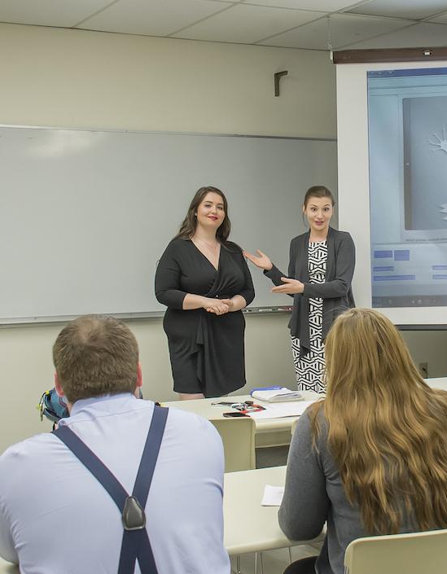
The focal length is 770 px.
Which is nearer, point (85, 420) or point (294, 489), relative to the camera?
point (85, 420)

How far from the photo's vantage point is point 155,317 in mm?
5465

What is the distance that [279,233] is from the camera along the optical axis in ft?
19.2

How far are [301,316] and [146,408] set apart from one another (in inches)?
124

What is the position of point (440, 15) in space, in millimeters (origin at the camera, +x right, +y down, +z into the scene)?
(1459, -1827, 5169)

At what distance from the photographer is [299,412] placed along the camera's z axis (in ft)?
11.2

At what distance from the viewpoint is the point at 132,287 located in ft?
17.7

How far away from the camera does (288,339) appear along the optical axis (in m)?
5.96

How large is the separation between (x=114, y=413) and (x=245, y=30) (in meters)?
4.24

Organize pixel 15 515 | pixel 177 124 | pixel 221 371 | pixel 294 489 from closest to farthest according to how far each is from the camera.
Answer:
1. pixel 15 515
2. pixel 294 489
3. pixel 221 371
4. pixel 177 124

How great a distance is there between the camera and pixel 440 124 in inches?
198

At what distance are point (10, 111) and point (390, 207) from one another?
2550 millimetres

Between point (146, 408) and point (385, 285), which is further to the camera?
point (385, 285)

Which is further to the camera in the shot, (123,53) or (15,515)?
(123,53)

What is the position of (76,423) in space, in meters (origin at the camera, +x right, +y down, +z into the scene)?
(-0.30, 0.28, 1.58)

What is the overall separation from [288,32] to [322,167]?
1069 mm

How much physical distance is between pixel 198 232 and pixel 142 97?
1.37 meters

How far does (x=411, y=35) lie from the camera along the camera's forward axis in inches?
222

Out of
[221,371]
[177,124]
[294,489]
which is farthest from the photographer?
[177,124]

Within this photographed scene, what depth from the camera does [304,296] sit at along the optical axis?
15.5ft

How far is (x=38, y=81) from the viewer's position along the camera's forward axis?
506cm

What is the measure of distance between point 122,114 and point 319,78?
64.8 inches

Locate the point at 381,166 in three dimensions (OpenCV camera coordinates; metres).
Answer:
(1.04, -0.79, 5.06)
